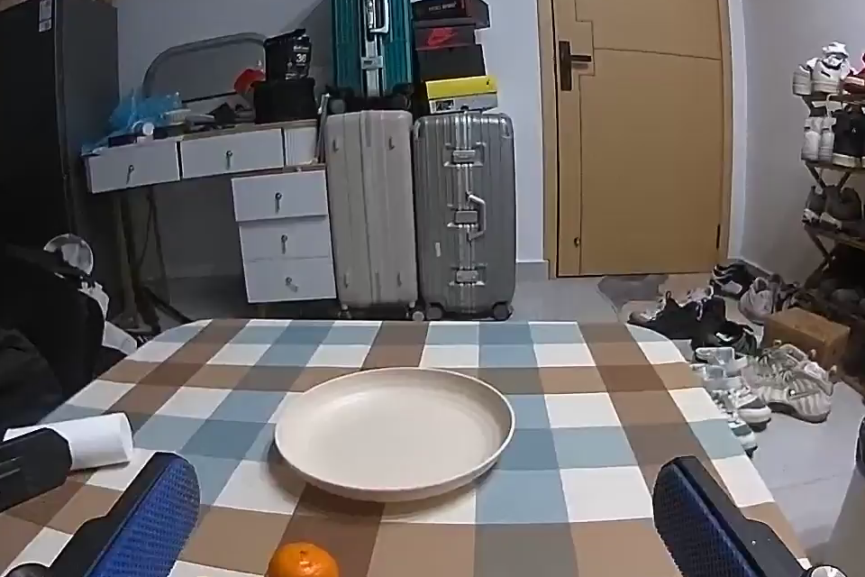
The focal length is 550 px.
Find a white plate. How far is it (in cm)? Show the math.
Pixel: (377, 432)
Endpoints: (275, 434), (512, 434)
Size in pixels = 512 − 275 = 237 px
Real size ≈ 21.5 cm
Depth = focal length × real size ÷ size in pixels = 550 × 21.5 ÷ 237 = 49.9 cm
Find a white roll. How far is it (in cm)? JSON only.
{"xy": [102, 440], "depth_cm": 44.2}
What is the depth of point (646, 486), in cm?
41.7
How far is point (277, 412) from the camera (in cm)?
56.9
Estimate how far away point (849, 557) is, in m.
0.69
